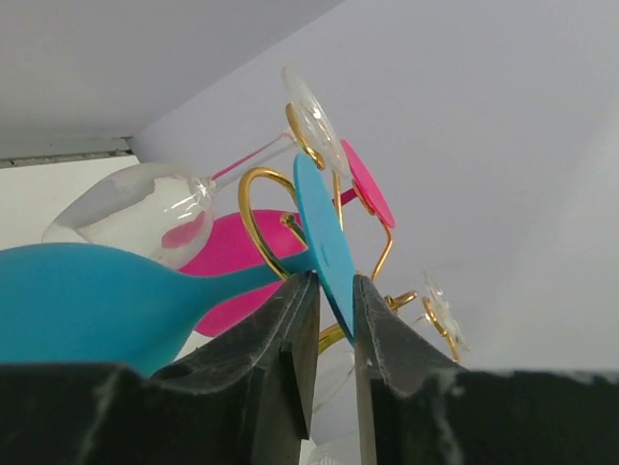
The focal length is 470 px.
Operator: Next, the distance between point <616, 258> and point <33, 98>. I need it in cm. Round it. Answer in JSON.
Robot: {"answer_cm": 85}
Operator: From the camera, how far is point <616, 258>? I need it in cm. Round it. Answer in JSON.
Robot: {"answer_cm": 74}
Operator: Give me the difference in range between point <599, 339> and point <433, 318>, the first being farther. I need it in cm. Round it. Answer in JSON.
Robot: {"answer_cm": 43}
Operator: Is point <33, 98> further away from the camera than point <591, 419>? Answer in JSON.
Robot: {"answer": true}
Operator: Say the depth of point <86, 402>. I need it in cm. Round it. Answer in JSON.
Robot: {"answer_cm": 3}
